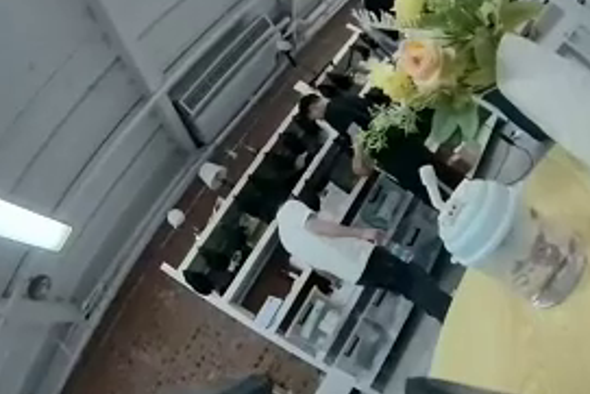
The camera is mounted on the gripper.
<question>How wide is the lid seen at (473, 223) where the fingers would close on it?</question>
<answer>Looks like 0.063 meters.</answer>
